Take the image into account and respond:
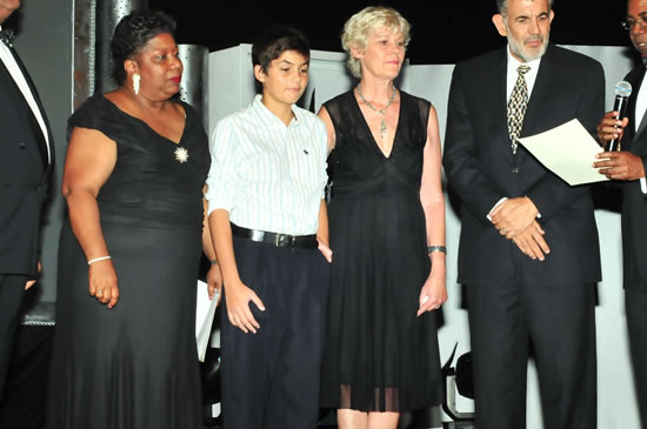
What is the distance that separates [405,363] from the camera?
355cm

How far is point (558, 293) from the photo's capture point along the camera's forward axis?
3.40 metres

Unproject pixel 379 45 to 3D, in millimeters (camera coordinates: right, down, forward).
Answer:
(192, -581, 3582)

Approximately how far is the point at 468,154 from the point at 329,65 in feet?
6.40

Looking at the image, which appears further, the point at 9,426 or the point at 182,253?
the point at 9,426

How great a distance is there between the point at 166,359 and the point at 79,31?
2270mm

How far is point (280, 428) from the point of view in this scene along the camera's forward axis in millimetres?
3395

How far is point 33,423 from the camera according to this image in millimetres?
5315

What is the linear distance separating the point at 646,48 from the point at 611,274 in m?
1.58

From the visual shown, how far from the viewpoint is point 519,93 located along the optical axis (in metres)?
3.53

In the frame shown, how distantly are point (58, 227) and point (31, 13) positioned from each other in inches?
42.2

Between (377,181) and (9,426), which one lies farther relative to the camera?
(9,426)

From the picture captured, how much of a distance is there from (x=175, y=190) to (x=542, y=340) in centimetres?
127

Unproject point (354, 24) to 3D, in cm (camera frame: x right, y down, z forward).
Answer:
(11, -66, 364)

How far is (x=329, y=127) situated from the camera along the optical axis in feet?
11.9

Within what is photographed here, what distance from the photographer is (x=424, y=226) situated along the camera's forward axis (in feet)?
11.9

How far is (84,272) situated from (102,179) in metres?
0.28

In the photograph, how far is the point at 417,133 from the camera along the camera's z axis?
362cm

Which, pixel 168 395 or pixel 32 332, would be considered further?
pixel 32 332

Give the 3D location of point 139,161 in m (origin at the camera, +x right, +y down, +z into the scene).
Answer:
(-0.55, -0.16, 3.15)

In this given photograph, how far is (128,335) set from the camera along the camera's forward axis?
10.3 feet
